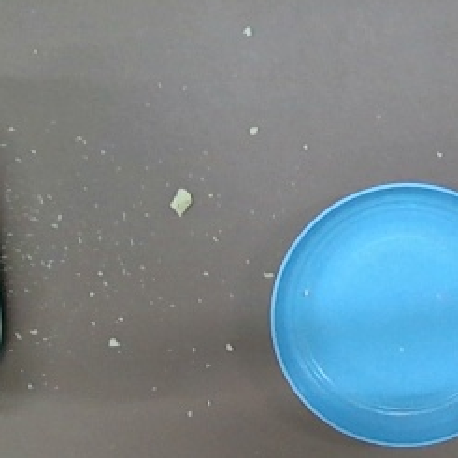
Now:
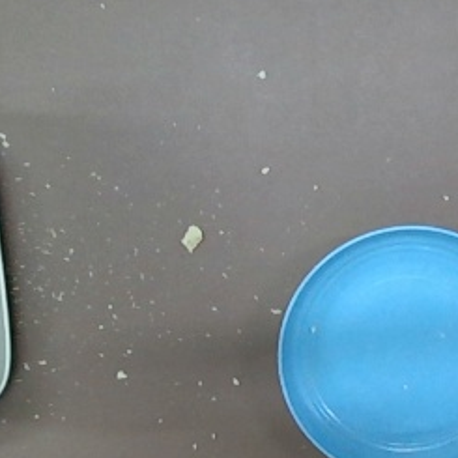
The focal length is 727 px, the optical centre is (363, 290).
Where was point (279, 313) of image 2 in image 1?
[271, 276]
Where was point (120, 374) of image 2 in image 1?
[113, 342]
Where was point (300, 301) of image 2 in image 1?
[291, 264]
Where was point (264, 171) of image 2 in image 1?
[252, 131]
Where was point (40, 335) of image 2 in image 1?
[30, 304]
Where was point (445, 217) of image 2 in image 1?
[439, 175]
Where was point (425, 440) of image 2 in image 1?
[423, 403]
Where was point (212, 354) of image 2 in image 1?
[205, 320]
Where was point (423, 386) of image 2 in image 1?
[420, 348]
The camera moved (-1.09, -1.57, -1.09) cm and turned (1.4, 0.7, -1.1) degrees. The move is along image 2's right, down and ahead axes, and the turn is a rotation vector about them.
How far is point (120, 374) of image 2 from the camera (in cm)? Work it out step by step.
In image 1: (113, 342)
Lens distortion: small
With the camera's turn undone = (113, 342) rotated by (-1.4, -0.7, 1.1) degrees = (101, 355)
Disparity in x = 101 − 120 = -19 px
Pixels from centre = 101 − 363 = -262 px
Depth = (focal length × move right − pixels from centre × move ahead) ÷ disparity = (727 × (-1.09) − (-262) × (-1.09)) ÷ (-19) = (-792.43 − 285.58) ÷ (-19) = -1078.01 ÷ (-19) = 56.7 cm
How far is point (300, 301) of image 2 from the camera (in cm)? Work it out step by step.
In image 1: (291, 264)
Lens distortion: small
With the camera's turn undone = (291, 264) rotated by (-1.4, -0.7, 1.1) degrees = (282, 280)
Disparity in y = 280 − 301 = -21 px
Pixels from centre = 280 − 290 = -10 px
Depth = (focal length × move down − pixels from centre × move ahead) ÷ disparity = (727 × (-1.57) − (-10) × (-1.09)) ÷ (-21) = (-1141.39 − 10.9) ÷ (-21) = -1152.29 ÷ (-21) = 54.9 cm
